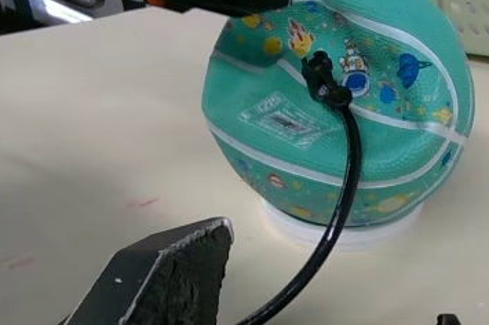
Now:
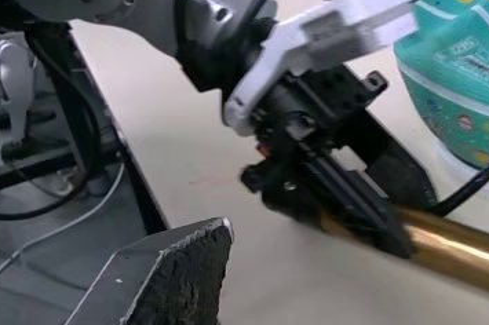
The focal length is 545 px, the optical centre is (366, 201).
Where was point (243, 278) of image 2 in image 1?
out of view
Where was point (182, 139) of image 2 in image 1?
out of view
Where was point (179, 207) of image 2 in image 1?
out of view
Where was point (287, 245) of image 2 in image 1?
out of view
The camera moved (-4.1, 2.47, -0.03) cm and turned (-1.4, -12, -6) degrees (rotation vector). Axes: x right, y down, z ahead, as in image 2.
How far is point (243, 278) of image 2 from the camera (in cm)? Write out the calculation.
Match in image 1: out of view, so can't triangulate
Depth by eye ≈ 29.4 cm
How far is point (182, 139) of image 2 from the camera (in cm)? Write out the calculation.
Match in image 1: out of view, so can't triangulate
Depth by eye ≈ 42.2 cm
